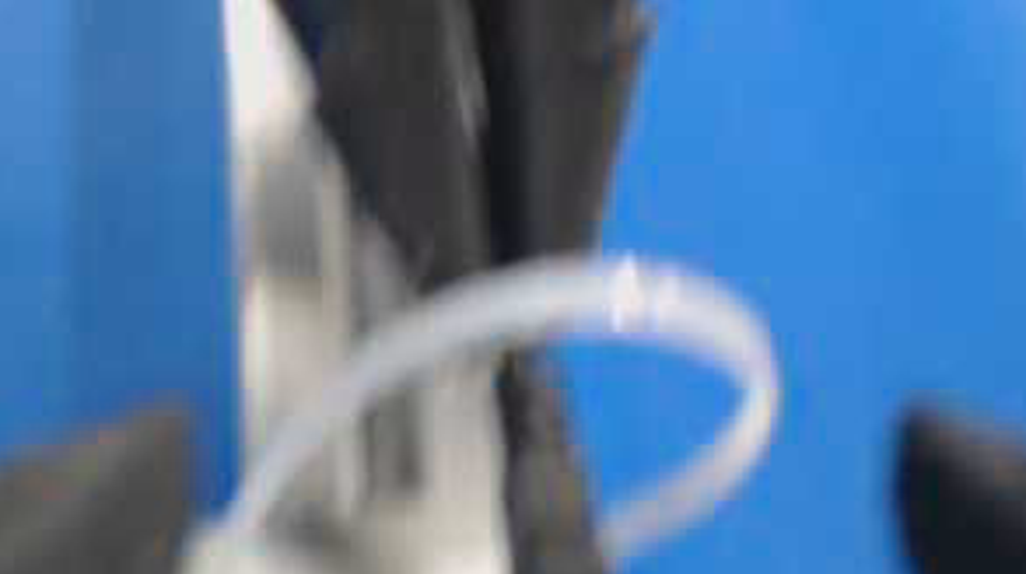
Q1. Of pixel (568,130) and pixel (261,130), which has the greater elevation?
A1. Pixel (568,130).

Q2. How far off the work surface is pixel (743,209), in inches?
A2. 0.0 inches.

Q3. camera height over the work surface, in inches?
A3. 9.0 inches.

